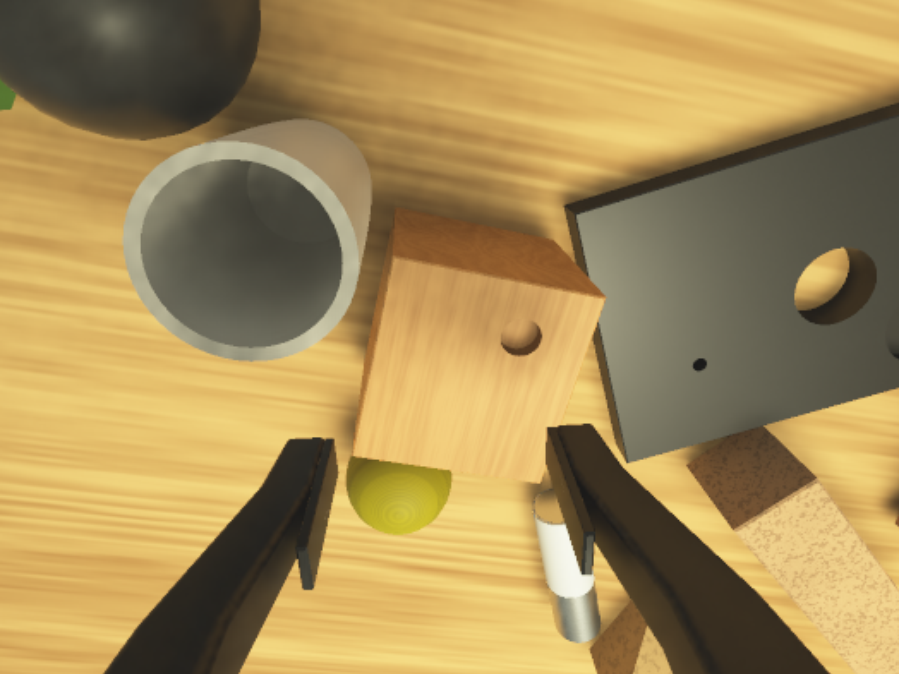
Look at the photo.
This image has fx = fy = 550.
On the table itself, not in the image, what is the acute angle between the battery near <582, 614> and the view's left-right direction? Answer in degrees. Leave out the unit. 78
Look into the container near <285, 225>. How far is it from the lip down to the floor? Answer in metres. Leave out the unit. 0.08
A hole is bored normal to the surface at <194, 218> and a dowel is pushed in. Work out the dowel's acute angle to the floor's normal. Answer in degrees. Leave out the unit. 90
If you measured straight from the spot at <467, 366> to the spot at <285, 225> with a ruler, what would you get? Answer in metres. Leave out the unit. 0.08
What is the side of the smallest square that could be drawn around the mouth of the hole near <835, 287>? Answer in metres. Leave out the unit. 0.03
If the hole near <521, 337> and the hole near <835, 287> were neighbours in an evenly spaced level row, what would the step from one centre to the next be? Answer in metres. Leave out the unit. 0.12
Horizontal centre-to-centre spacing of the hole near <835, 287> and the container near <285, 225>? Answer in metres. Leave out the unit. 0.19
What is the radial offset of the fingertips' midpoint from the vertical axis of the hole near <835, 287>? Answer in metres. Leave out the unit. 0.15
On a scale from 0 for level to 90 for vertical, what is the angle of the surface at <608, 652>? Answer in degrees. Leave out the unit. 90
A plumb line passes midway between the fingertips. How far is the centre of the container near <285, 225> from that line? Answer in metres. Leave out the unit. 0.06
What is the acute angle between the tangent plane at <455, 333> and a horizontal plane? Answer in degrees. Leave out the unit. 0
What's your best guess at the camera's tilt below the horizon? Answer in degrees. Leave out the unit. 64
